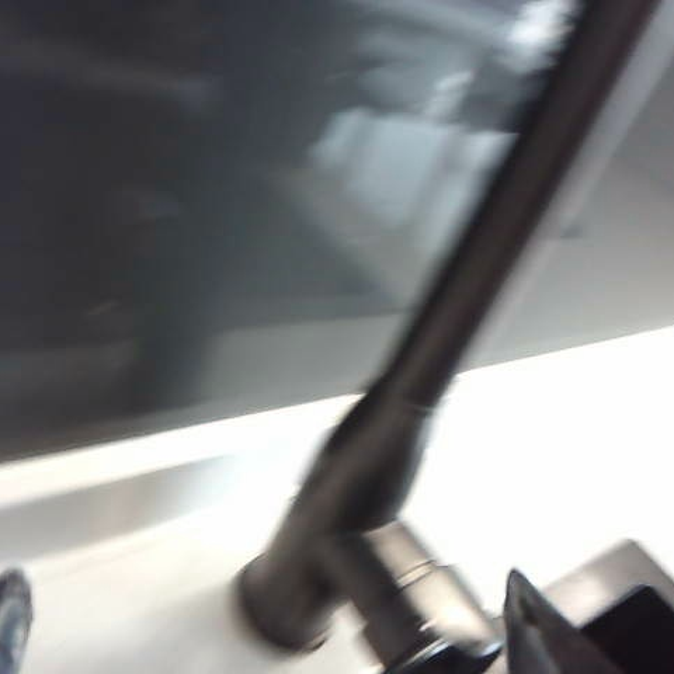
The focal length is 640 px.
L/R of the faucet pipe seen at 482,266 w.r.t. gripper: right
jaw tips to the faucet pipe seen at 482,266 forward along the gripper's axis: 10 centimetres
